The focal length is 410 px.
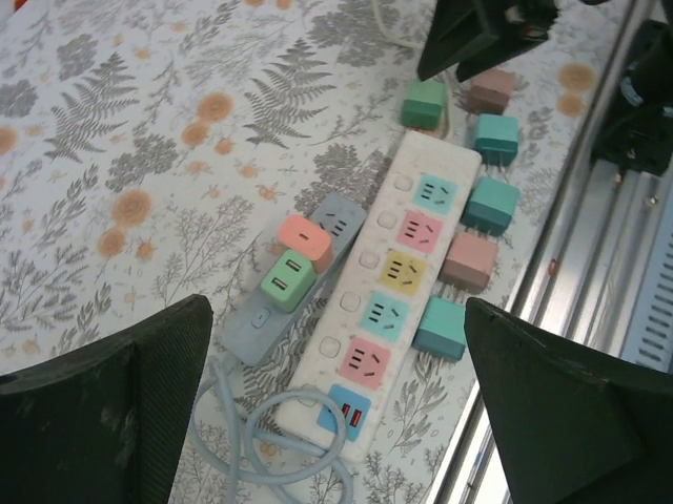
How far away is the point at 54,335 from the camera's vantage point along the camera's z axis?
15.29 inches

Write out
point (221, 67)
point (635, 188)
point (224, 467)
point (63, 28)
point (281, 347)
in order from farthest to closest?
1. point (63, 28)
2. point (221, 67)
3. point (635, 188)
4. point (281, 347)
5. point (224, 467)

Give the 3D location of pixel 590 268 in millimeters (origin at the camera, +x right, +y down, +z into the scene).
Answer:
(243, 15, 384)

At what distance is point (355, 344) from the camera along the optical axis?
1.121 ft

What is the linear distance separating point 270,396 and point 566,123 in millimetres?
409

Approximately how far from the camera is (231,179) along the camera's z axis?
437mm

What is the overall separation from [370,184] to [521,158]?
0.524 feet

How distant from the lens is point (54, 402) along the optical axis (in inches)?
2.70

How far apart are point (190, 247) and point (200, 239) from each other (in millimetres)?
12

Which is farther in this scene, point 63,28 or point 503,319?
point 63,28

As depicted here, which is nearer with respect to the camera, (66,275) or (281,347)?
(281,347)

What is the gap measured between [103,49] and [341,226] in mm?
397

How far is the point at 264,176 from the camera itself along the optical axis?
43.6 centimetres

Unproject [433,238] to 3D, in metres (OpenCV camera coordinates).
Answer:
(0.091, -0.013, 0.370)

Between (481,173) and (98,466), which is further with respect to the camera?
(481,173)

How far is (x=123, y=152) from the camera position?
0.46 m

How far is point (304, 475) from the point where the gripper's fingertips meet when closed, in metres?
0.21

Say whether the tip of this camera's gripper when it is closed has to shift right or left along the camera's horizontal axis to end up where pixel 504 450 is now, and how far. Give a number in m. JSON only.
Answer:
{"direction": "right", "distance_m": 0.046}

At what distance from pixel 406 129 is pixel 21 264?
42.4 cm

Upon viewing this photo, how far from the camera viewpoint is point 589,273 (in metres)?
0.38

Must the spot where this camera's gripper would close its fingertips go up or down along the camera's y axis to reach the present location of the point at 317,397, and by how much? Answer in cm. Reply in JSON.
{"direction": "down", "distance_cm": 9.5}

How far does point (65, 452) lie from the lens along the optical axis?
2.81 inches

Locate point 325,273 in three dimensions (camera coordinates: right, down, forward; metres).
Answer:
(-0.006, 0.018, 0.366)

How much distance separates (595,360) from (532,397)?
0.02 m

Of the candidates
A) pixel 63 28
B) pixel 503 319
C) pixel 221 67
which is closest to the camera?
pixel 503 319

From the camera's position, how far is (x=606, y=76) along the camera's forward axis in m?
0.46

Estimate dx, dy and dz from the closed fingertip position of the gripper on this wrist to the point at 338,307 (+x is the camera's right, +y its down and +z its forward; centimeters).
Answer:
(0.4, 2.8, 20.4)
